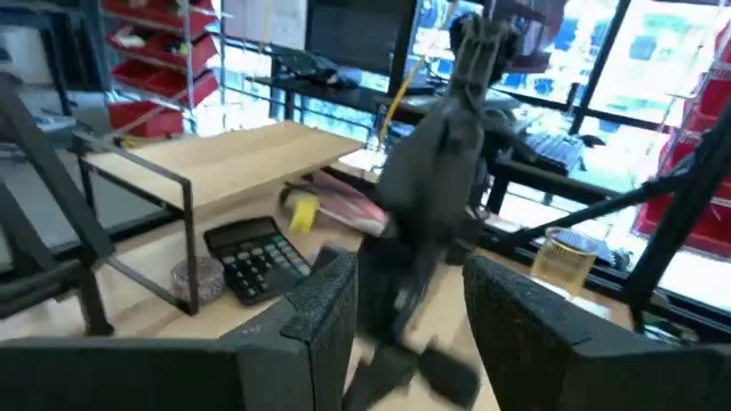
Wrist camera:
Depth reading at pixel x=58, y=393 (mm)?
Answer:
38
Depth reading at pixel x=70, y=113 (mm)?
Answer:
3269
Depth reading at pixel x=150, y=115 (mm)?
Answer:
3281
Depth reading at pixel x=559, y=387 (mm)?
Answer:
63
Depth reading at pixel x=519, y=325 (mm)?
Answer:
76
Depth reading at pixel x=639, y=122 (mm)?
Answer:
2920
